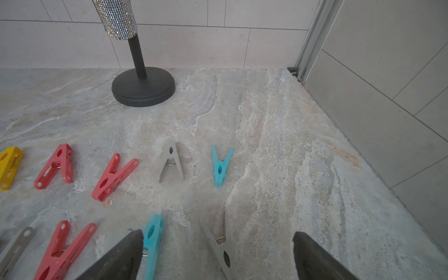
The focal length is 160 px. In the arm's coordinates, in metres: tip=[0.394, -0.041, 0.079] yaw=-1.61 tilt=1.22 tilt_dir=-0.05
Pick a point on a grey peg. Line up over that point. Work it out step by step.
Grey peg: pixel (223, 245)
Going straight down, the gripper lands at: (215, 259)
Gap right in the picture ≈ 0.007 m
Gap up in the picture ≈ 0.010 m
Picture right, in the arm's axes = (cos(yaw), sin(yaw)) = (cos(-1.61), sin(-1.61)) = (-0.039, -0.999)
Picture up, in the arm's axes = (-sin(yaw), cos(yaw)) = (0.999, -0.039)
Move = gap right × picture right + gap up × picture up = 0.007 × (-0.039, -0.999) + 0.010 × (0.999, -0.039) = (0.010, -0.007) m
New position = tip + move = (0.394, -0.041) + (0.010, -0.007) = (0.404, -0.048) m
Distance to move = √(0.010² + (-0.007)²) = 0.012 m
Already lined up (within 0.02 m)? 0.012 < 0.02, so yes
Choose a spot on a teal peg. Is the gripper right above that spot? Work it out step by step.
Teal peg: pixel (152, 239)
Going straight down, the gripper lands at: (215, 259)
Gap right in the picture ≈ -0.058 m
Gap up in the picture ≈ 0.013 m
Picture right, in the arm's axes = (cos(yaw), sin(yaw)) = (cos(-1.61), sin(-1.61)) = (-0.039, -0.999)
Picture up, in the arm's axes = (-sin(yaw), cos(yaw)) = (0.999, -0.039)
Move = gap right × picture right + gap up × picture up = -0.058 × (-0.039, -0.999) + 0.013 × (0.999, -0.039) = (0.015, 0.057) m
New position = tip + move = (0.394, -0.041) + (0.015, 0.057) = (0.409, 0.016) m
Distance to move = √(0.015² + 0.057²) = 0.059 m
Lined up (within 0.02 m)? 0.059 ≥ 0.02, so no
